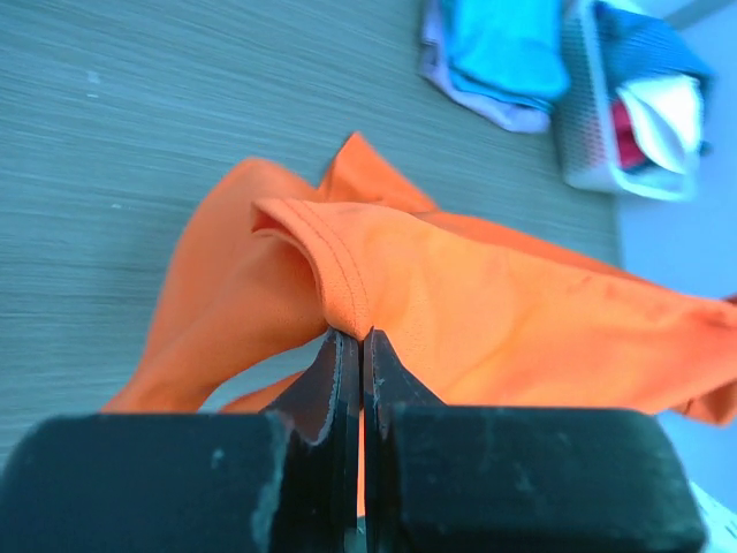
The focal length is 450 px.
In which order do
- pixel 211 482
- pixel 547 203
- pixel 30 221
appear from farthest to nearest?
pixel 547 203, pixel 30 221, pixel 211 482

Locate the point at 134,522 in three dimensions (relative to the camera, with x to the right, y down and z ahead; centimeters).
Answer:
(-1.5, 1.6, 2.9)

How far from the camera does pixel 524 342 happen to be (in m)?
0.300

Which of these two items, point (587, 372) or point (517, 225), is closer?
point (587, 372)

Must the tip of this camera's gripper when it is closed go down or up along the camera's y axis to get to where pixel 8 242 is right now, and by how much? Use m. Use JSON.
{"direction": "up", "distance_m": 0.047}

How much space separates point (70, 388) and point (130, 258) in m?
0.115

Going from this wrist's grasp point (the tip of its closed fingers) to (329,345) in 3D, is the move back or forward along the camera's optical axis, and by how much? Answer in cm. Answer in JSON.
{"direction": "back", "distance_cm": 3.1}

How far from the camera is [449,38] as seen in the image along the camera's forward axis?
0.600 m

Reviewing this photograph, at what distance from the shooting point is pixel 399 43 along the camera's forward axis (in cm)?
60.8

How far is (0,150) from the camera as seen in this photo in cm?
35.6

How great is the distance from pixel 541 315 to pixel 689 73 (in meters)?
0.620

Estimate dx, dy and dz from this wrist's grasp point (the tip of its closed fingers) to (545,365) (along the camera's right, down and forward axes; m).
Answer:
(0.120, 0.040, 0.151)

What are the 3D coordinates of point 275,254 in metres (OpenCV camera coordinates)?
(-0.040, -0.011, 0.195)

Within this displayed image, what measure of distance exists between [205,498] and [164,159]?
45.0 centimetres

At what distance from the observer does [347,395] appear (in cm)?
8.7

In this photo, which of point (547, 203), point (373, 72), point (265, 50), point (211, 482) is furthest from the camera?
point (547, 203)

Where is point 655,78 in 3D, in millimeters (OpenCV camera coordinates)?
(430, -300, 671)

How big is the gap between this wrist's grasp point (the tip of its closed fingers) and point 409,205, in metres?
0.414

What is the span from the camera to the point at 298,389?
0.289ft

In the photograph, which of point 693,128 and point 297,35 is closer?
point 297,35

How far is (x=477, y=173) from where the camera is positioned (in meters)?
0.652

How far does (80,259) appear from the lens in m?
0.373

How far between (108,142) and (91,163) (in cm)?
2.5

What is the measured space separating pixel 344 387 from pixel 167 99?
436 mm

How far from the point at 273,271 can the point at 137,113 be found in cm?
31.7

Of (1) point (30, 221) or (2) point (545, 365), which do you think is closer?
(2) point (545, 365)

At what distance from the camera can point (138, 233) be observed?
400 millimetres
